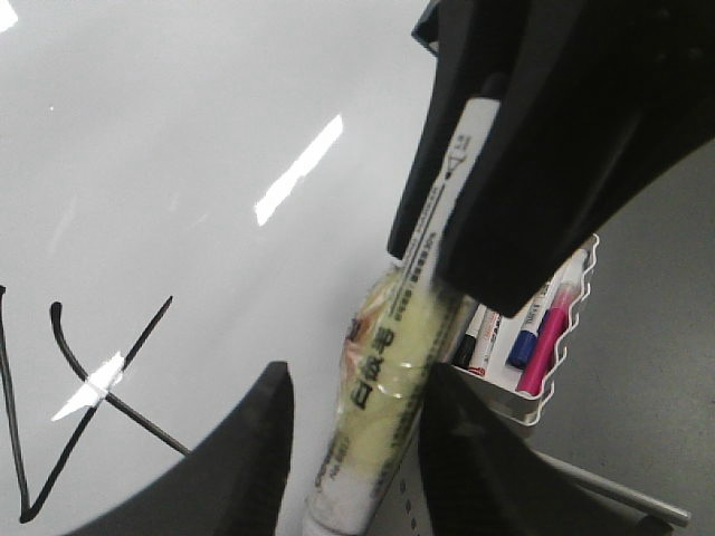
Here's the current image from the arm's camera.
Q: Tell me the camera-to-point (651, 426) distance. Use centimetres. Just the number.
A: 121
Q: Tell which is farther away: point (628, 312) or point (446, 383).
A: point (628, 312)
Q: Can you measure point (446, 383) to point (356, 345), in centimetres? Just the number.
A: 2
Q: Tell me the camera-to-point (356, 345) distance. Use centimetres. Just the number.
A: 12
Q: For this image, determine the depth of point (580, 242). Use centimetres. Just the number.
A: 12
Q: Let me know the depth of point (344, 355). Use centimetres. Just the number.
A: 12
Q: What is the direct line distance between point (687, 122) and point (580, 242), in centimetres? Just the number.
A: 3
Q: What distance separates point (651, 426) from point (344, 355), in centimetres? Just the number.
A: 132
